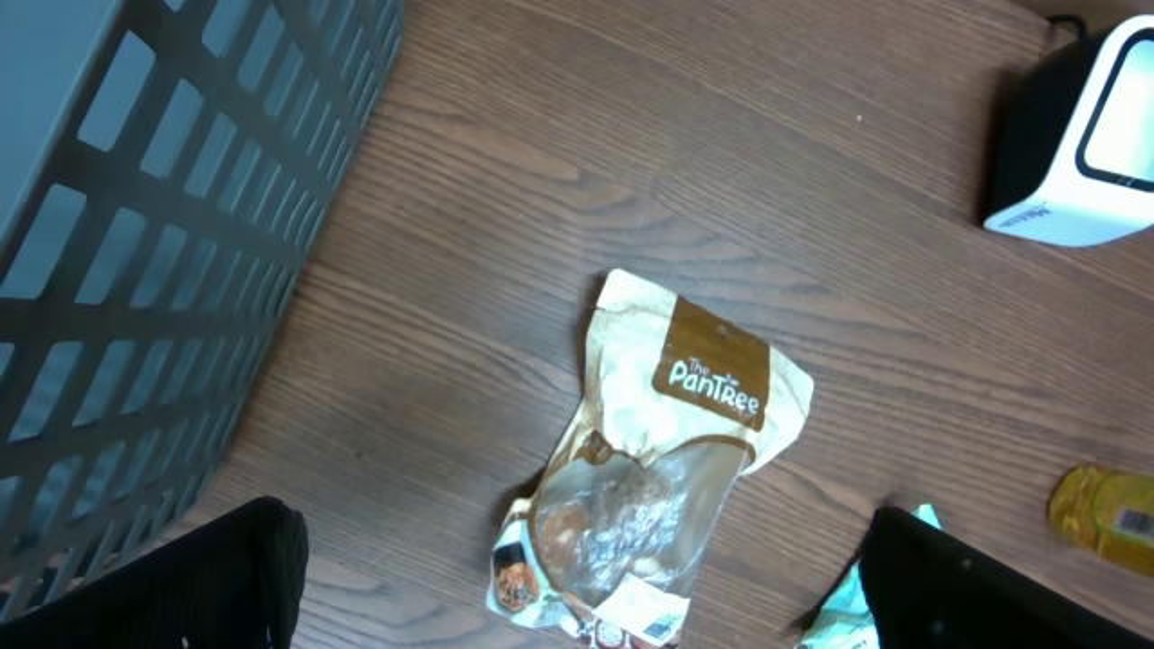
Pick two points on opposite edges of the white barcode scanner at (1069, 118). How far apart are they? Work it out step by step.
Physical size ≈ 13.2 cm
Endpoints: (1069, 45), (1069, 246)
Size in pixels = 246 − 45 = 201 px
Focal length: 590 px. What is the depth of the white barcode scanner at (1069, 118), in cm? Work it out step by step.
Distance from the camera = focal length × physical size / size in pixels = 590 × 13.2 / 201 = 38.7 cm
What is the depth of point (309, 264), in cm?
35.7
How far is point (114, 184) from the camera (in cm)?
14.5
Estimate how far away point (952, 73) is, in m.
0.418
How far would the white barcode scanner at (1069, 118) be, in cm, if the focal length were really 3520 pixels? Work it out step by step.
Distance from the camera = focal length × physical size / size in pixels = 3520 × 13.2 / 201 = 231.2 cm
